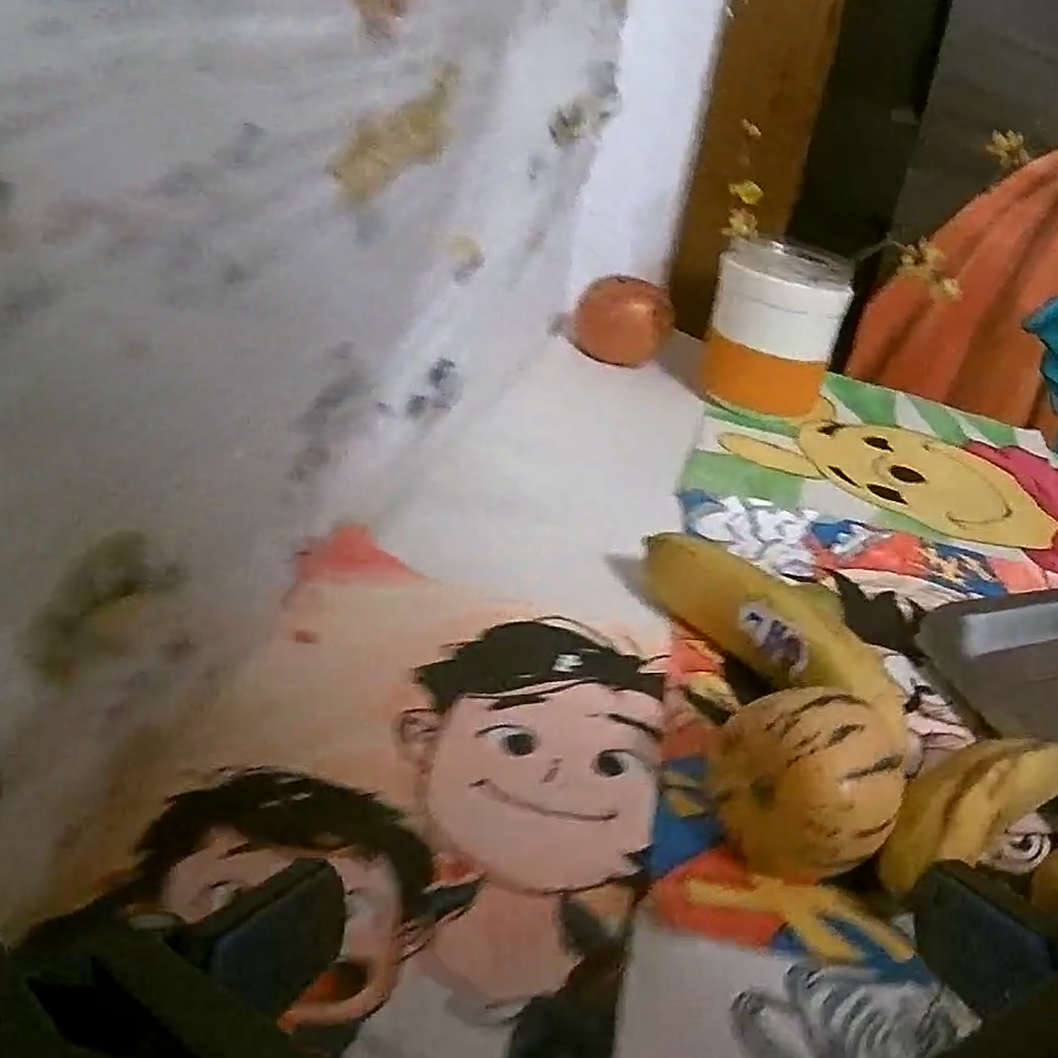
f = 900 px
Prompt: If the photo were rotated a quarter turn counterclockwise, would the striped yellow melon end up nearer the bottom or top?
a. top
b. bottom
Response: a

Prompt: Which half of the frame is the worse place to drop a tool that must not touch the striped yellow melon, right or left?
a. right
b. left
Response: a

